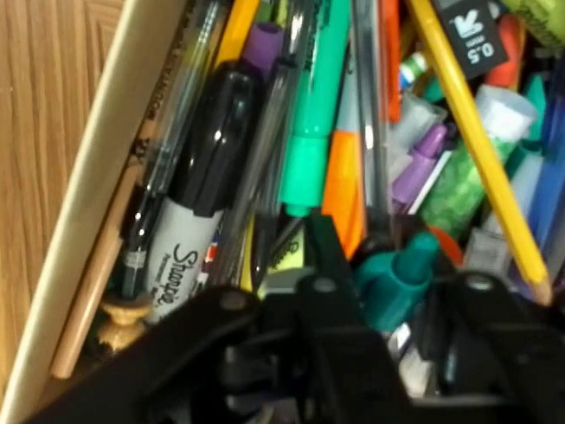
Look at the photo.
Between the bright green highlighter at pixel 324,49 and the dark teal-green pen at pixel 397,285, the one more in the foreground is the dark teal-green pen.
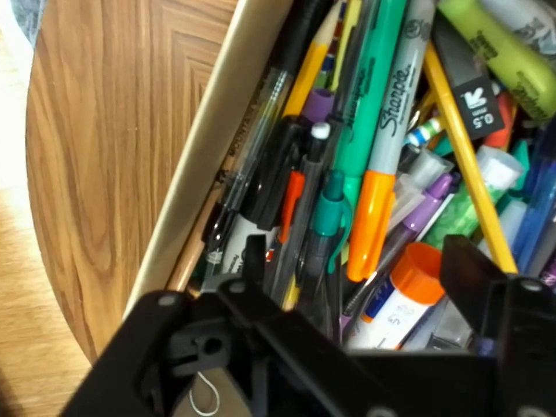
Between the grey-orange Sharpie at pixel 393,116 and the box at pixel 191,152, the one more in the foreground is the box.
